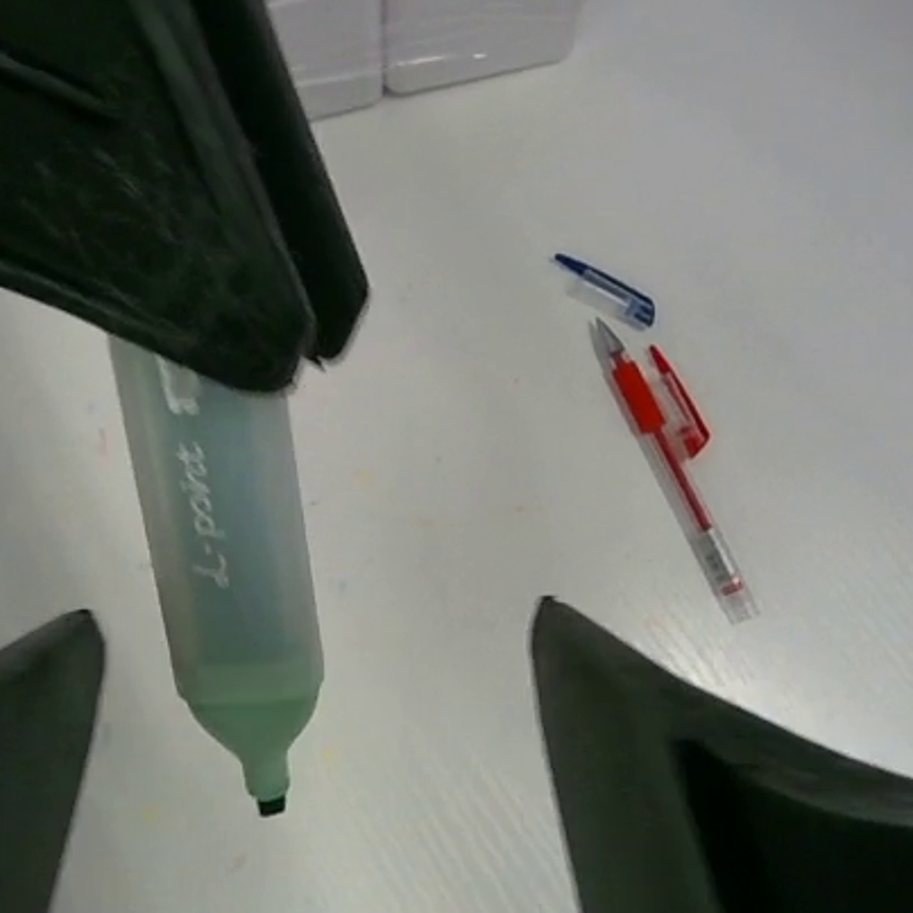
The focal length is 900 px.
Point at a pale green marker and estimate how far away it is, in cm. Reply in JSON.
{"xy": [214, 454], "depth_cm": 11.8}
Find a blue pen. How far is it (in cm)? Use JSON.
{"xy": [637, 306], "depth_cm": 37.2}
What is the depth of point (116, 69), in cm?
10.0
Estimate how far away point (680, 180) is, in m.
0.395
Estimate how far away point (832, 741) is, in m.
0.323
